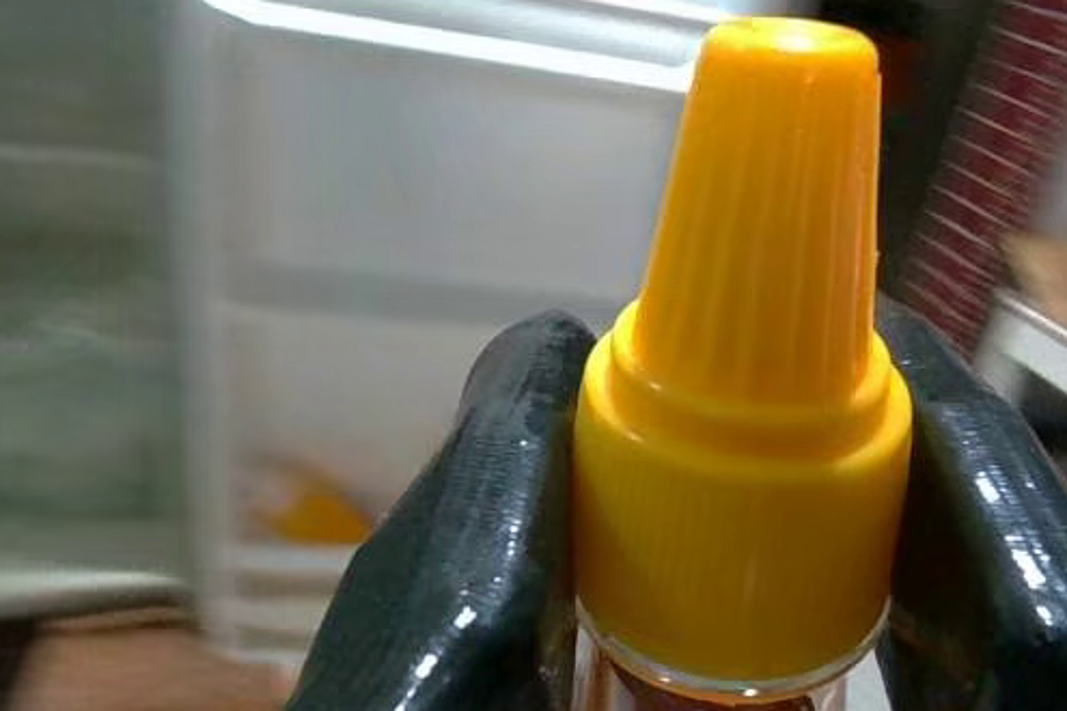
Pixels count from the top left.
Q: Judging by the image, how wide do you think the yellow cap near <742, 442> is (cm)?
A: 2.3 centimetres.
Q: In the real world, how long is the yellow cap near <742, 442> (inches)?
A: 2.1 inches.
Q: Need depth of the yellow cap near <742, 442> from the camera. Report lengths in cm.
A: 6.5 centimetres.
